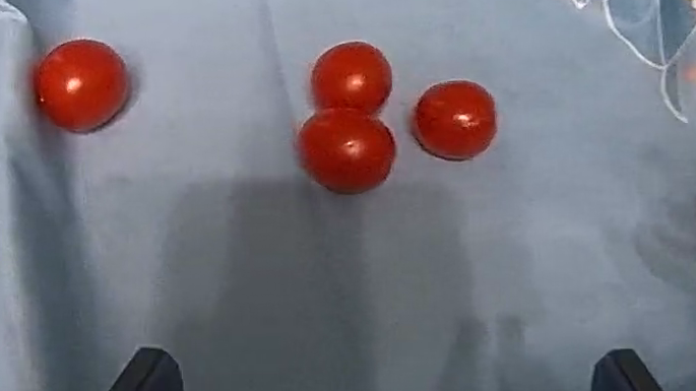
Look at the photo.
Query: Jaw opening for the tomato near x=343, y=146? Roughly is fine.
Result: Approximately 3cm.
